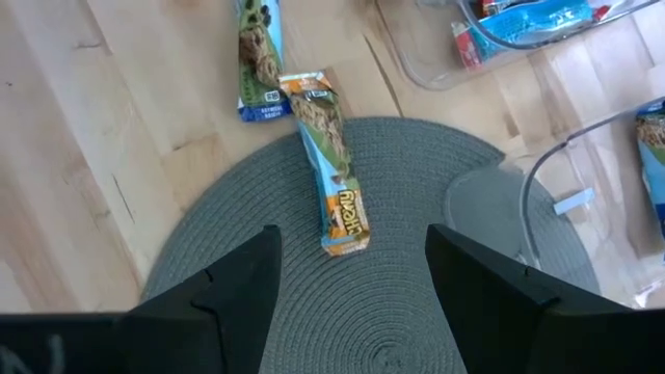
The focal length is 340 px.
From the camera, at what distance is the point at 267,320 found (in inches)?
3.52

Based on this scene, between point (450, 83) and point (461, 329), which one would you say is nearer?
point (461, 329)

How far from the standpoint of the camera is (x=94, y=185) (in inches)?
9.32

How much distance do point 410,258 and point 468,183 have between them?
0.076 metres

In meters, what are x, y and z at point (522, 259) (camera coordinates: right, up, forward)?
(0.157, -0.060, 0.276)

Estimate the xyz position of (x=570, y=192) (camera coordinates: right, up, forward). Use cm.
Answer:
(20.4, -0.5, 28.5)

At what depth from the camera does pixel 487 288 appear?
7.3 centimetres

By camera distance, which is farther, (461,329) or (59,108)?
(59,108)

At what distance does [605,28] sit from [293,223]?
1.039 feet

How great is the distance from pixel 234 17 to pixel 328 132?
11.5 cm

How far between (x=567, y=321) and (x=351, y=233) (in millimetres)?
187

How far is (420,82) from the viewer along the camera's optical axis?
27.0 cm

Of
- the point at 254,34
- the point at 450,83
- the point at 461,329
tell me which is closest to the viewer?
the point at 461,329

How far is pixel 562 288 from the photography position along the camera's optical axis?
65 millimetres

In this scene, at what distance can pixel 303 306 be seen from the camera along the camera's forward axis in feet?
0.822

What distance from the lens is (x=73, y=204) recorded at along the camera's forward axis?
0.770ft

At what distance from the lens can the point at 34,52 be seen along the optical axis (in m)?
0.234
